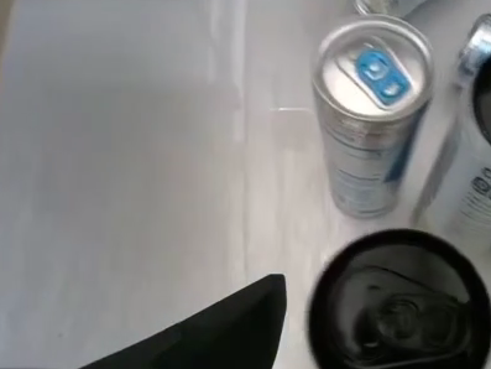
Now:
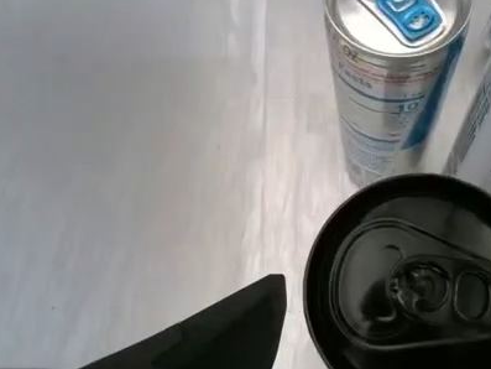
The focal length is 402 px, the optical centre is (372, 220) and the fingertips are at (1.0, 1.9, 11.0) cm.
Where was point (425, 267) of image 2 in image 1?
[401, 304]
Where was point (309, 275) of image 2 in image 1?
[311, 310]
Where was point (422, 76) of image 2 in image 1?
[396, 133]
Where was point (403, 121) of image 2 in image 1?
[382, 164]
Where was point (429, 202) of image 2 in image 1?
[404, 250]
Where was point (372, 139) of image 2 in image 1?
[356, 178]
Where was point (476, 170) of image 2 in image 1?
[445, 207]
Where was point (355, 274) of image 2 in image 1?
[346, 308]
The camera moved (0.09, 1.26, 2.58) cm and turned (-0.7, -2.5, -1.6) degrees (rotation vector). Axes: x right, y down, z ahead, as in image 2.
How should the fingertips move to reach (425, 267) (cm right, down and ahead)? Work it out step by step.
Match in image 1: (401, 304)
Lens distortion: small
Corrected for the turn = (401, 304) rotated by (0.7, 2.5, 1.6) degrees = (416, 300)
Disparity in y = 300 − 267 = 33 px
Pixels from centre = 300 − 220 = 80 px
Depth = (focal length × move down − pixels from centre × move ahead) / disparity = (402 × 1.26 − 80 × 2.58) / 33 = (506.52 − 206.4) / 33 = 300.12 / 33 = 9.1 cm
Right of the camera = (x − centre x) × depth / focal length = (425 − 372) × 9.1 / 402 = 1.2 cm
Down from the camera = (y − centre y) × depth / focal length = (267 − 220) × 9.1 / 402 = 1.1 cm
Offset = (right, down, depth) − fingertips = (1.2, 1.1, 9.1) − (1.0, 1.9, 11.0) = (0.2, -0.8, -1.9) cm
If I closed now, would that point be between the fingertips? maybe
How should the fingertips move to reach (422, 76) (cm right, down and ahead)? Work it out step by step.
Match in image 1: (396, 133)
Lens distortion: small
Corrected for the turn = (396, 133) rotated by (0.7, 2.5, 1.6) degrees = (416, 128)
Disparity in y = 128 − 76 = 52 px
Pixels from centre = 128 − 220 = -92 px
Depth = (focal length × move down − pixels from centre × move ahead) / disparity = (402 × 1.26 − (-92) × 2.58) / 52 = (506.52 − (-237.36)) / 52 = 743.88 / 52 = 14.3 cm
Right of the camera = (x − centre x) × depth / focal length = (422 − 372) × 14.3 / 402 = 1.8 cm
Down from the camera = (y − centre y) × depth / focal length = (76 − 220) × 14.3 / 402 = -5.1 cm
Offset = (right, down, depth) − fingertips = (1.8, -5.1, 14.3) − (1.0, 1.9, 11.0) = (0.8, -7.0, 3.3) cm
If I closed now, would that point be between the fingertips? no
